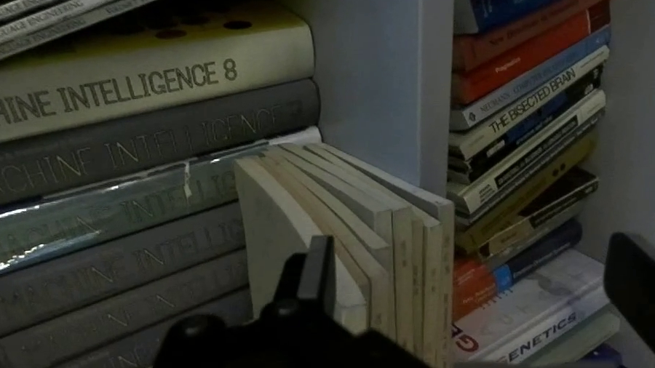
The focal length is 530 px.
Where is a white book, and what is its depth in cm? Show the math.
Position in the image: (557, 296)
Opposite edges: (512, 286), (548, 343)
Size in pixels = sqrt((548 - 512)^2 + (343 - 286)^2) = 67 px
True size ≈ 8.1 cm
Distance = focal length * true size / size in pixels = 530 * 8.1 / 67 = 64.1 cm
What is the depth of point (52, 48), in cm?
33.3
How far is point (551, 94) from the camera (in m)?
0.585
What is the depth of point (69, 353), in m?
0.382
